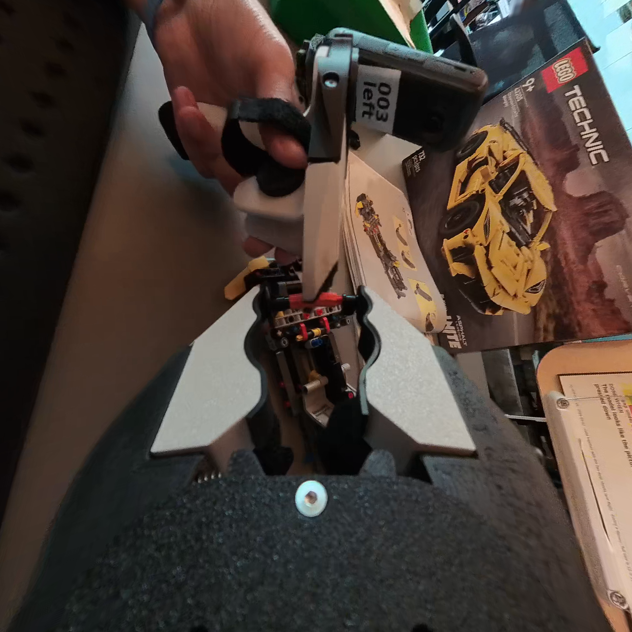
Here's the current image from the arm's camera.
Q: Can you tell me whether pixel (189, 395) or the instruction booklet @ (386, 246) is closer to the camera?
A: pixel (189, 395)
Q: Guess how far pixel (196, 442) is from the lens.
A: roughly 2.5 inches
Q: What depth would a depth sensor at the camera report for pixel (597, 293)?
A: roughly 12.6 inches
